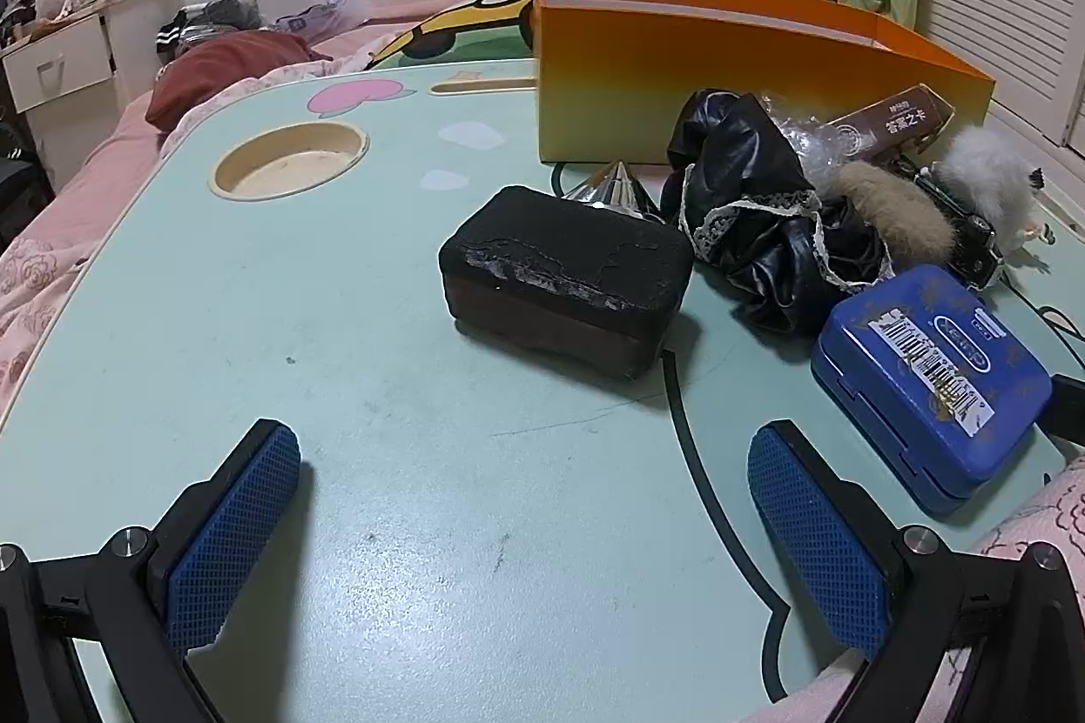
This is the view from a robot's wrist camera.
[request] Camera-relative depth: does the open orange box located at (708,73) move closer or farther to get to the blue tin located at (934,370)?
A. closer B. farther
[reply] A
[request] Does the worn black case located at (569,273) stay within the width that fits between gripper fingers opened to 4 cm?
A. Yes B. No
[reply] B
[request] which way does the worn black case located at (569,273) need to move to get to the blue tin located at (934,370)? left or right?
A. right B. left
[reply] A
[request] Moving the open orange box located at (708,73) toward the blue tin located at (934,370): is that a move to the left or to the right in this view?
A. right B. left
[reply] A
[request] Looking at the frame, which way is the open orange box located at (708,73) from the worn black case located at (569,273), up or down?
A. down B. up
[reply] B
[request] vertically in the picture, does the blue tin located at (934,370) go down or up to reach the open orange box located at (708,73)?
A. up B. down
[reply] A
